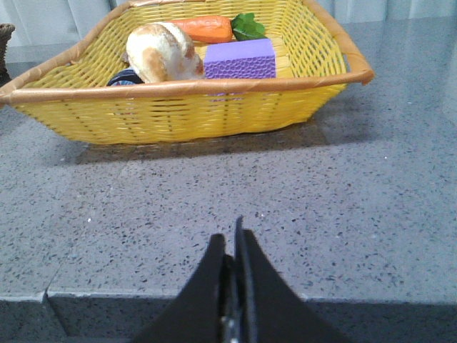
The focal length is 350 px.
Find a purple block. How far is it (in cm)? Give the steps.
Pixel: (246, 58)
Endpoints: (203, 61), (274, 58)
Size in the image = √((274 − 203)² + (61 − 58)²) = 71 px
Physical size ≈ 5.8 cm
Depth = focal length × physical size ÷ size in the image = 350 × 5.8 ÷ 71 = 28.6 cm
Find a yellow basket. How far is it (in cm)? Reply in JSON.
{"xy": [62, 92], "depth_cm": 25.7}
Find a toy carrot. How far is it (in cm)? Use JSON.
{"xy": [208, 28], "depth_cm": 53.3}
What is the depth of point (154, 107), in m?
0.274
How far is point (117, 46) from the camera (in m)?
0.491
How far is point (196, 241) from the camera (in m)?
0.214
